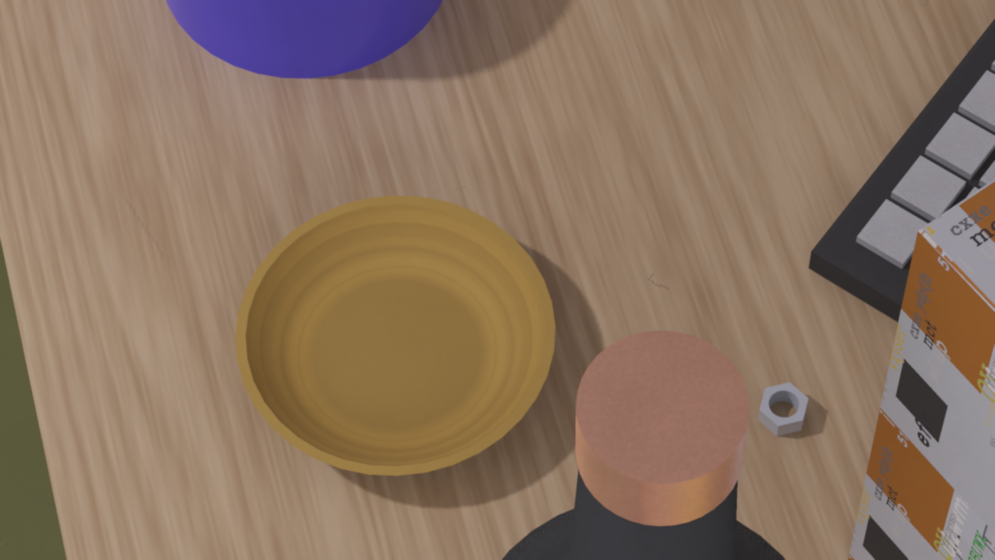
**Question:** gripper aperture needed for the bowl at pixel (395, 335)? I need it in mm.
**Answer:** 93 mm

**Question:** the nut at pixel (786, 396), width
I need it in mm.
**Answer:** 13 mm

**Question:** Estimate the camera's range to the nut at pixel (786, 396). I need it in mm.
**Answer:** 828 mm

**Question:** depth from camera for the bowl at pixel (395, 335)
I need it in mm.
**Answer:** 840 mm

